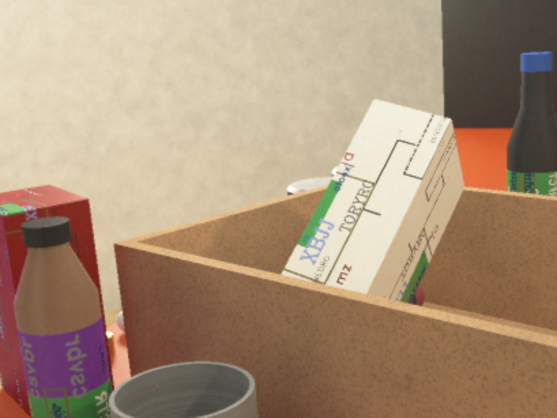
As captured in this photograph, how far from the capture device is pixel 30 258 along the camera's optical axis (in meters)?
0.56

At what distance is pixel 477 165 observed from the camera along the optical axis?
1.54m

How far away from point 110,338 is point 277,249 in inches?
6.64

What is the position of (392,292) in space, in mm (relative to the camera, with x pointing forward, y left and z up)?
(620, -82, -60)

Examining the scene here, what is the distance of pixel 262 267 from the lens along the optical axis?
0.79 meters

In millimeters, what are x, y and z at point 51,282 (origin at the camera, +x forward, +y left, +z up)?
(555, 143, -47)

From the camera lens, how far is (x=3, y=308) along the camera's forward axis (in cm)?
67.1

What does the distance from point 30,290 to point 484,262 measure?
0.41 metres

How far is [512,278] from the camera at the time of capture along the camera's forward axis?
0.77 m

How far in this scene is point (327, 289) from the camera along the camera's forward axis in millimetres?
535

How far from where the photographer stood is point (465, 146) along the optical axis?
5.763 ft

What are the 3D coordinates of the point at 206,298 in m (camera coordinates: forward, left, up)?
(0.617, 0.051, -0.064)

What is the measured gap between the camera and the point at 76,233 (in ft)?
2.15

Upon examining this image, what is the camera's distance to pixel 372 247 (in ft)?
1.93

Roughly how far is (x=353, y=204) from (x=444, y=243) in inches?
9.19
